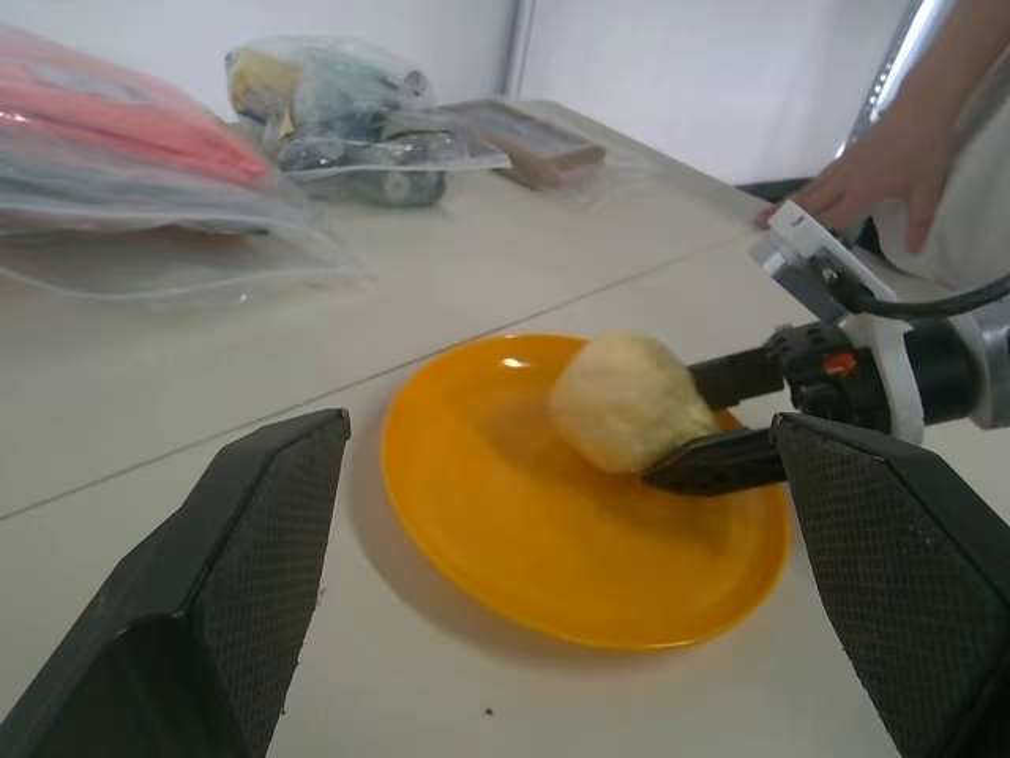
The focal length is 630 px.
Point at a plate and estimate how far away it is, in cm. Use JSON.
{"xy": [505, 520], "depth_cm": 28.1}
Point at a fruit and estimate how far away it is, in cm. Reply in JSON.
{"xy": [628, 400], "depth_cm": 29.7}
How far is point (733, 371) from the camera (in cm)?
31.7
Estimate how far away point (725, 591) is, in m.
0.264
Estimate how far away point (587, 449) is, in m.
0.310
